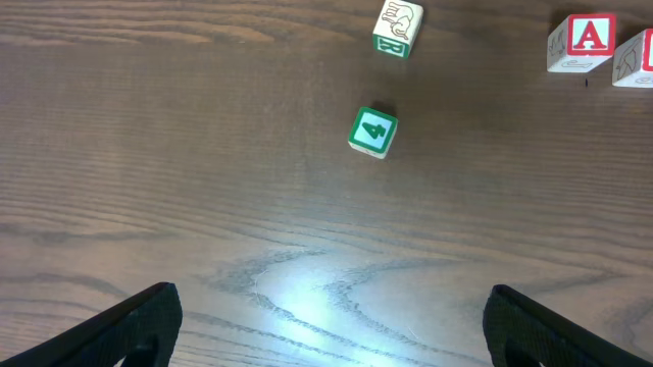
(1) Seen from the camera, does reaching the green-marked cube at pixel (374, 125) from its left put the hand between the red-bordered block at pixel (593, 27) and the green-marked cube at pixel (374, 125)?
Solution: No.
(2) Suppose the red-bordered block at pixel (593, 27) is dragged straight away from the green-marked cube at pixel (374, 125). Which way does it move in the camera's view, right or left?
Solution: Right.
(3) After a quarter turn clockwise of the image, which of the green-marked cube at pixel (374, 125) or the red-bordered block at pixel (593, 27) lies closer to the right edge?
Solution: The red-bordered block.
